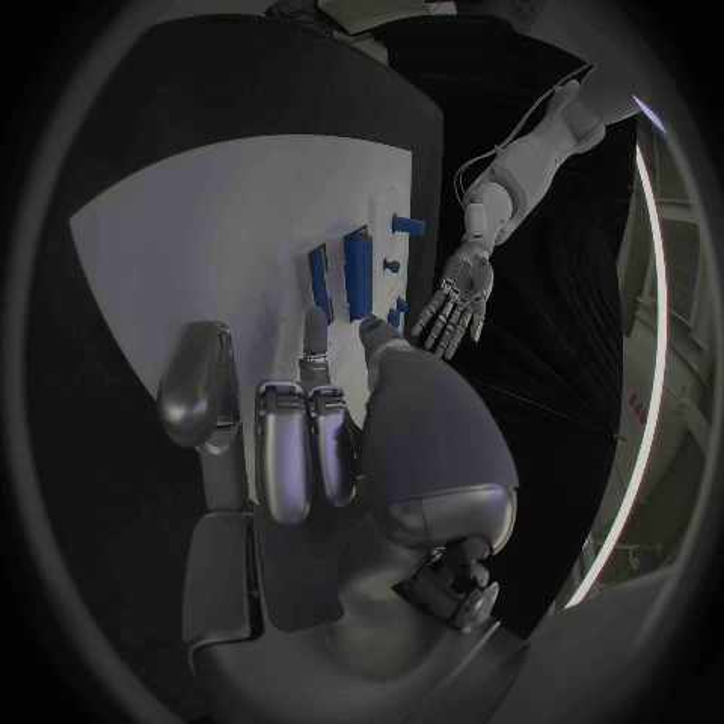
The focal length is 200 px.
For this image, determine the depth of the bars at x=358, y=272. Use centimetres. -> about 16 cm
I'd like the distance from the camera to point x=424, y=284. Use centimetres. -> about 53 cm
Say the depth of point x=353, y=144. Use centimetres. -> about 14 cm
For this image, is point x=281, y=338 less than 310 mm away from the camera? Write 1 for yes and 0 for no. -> 1
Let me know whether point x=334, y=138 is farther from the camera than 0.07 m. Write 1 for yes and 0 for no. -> 1
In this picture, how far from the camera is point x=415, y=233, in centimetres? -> about 23 cm
